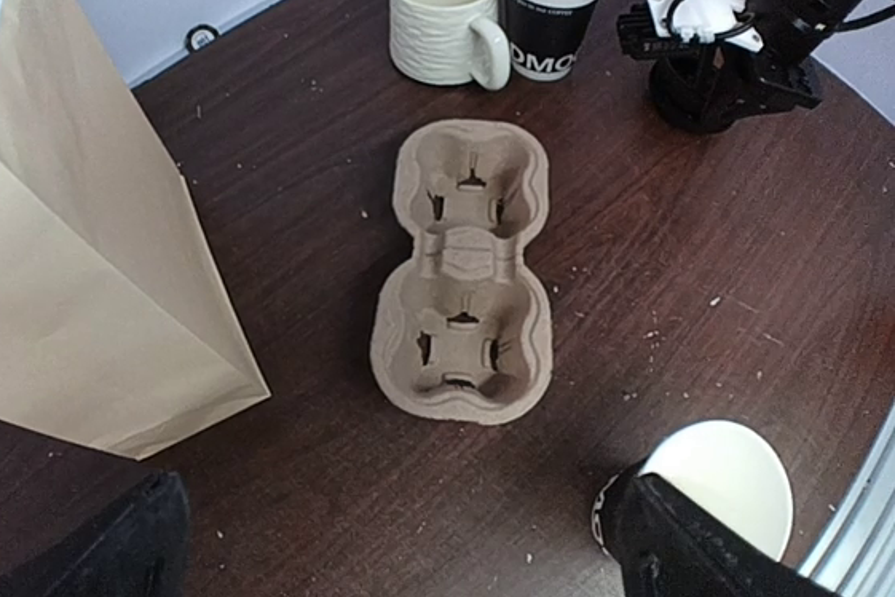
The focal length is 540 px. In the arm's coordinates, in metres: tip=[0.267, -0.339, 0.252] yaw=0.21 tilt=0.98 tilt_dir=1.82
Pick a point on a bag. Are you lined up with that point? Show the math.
Bag: pixel (50, 289)
Spot straight below the gripper: (429, 524)
Gap right in the image ≈ -0.121 m
Gap up in the image ≈ 0.060 m
Image right, in the arm's axes = (cos(yaw), sin(yaw)) = (cos(0.21), sin(0.21)) = (0.978, 0.208)
Image up, in the arm's axes = (-sin(yaw), cos(yaw)) = (-0.208, 0.978)
Move = gap right × image right + gap up × image up = -0.121 × (0.978, 0.208) + 0.060 × (-0.208, 0.978) = (-0.131, 0.034) m
Target = tip + move = (0.267, -0.339) + (-0.131, 0.034) = (0.136, -0.305) m
Distance to move = √((-0.131)² + 0.034²) = 0.135 m
Lined up (within 0.02 m)? 0.135 ≥ 0.02, so no
